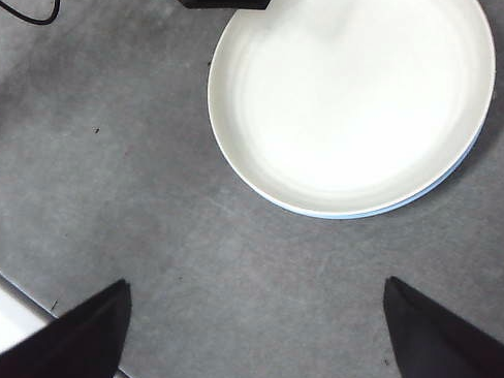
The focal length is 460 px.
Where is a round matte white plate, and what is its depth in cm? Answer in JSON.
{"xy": [350, 90], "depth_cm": 36.3}
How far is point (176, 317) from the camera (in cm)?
35.5
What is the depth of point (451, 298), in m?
0.30
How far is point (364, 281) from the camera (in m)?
0.32
